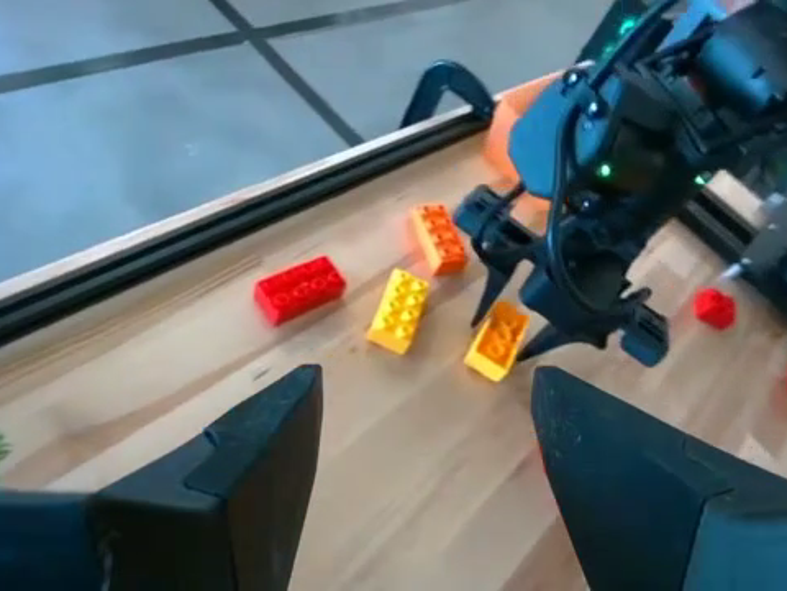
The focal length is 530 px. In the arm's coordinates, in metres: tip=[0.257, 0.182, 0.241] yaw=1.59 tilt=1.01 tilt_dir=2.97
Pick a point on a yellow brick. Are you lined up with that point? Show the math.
Yellow brick: pixel (394, 325)
Spot straight below the gripper: (280, 584)
Error right in the image ≈ 0.062 m
Error up in the image ≈ 0.177 m
Image right, in the arm's axes = (cos(yaw), sin(yaw)) = (cos(1.59), sin(1.59)) = (-0.019, 1.000)
Image up, in the arm's axes = (-sin(yaw), cos(yaw)) = (-1.000, -0.019)
Move = error right * image right + error up * image up = 0.062 * (-0.019, 1.000) + 0.177 * (-1.000, -0.019) = (-0.178, 0.059) m
Target = tip + move = (0.257, 0.182) + (-0.178, 0.059) = (0.079, 0.241) m
Length of the move = sqrt((-0.178)^2 + 0.059^2) = 0.188 m
Lined up (within 0.02 m)? 0.188 >= 0.02, so no
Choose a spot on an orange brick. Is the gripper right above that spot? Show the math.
Orange brick: pixel (441, 245)
Spot straight below the gripper: (280, 584)
Error right in the image ≈ 0.105 m
Error up in the image ≈ 0.269 m
Image right, in the arm's axes = (cos(yaw), sin(yaw)) = (cos(1.59), sin(1.59)) = (-0.019, 1.000)
Image up, in the arm's axes = (-sin(yaw), cos(yaw)) = (-1.000, -0.019)
Move = error right * image right + error up * image up = 0.105 * (-0.019, 1.000) + 0.269 * (-1.000, -0.019) = (-0.271, 0.100) m
Target = tip + move = (0.257, 0.182) + (-0.271, 0.100) = (-0.014, 0.282) m
Length of the move = sqrt((-0.271)^2 + 0.100^2) = 0.289 m
Lined up (within 0.02 m)? 0.289 >= 0.02, so no
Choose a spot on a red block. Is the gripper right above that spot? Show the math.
Red block: pixel (307, 286)
Spot straight below the gripper: (280, 584)
Error right in the image ≈ -0.007 m (as if seen from straight overhead; perspective puts the point's pixel right of the landing spot)
Error up in the image ≈ 0.199 m
Image right, in the arm's axes = (cos(yaw), sin(yaw)) = (cos(1.59), sin(1.59)) = (-0.019, 1.000)
Image up, in the arm's axes = (-sin(yaw), cos(yaw)) = (-1.000, -0.019)
Move = error right * image right + error up * image up = -0.007 * (-0.019, 1.000) + 0.199 * (-1.000, -0.019) = (-0.199, -0.011) m
Target = tip + move = (0.257, 0.182) + (-0.199, -0.011) = (0.058, 0.171) m
Length of the move = sqrt((-0.199)^2 + (-0.011)^2) = 0.199 m
Lined up (within 0.02 m)? 0.199 >= 0.02, so no
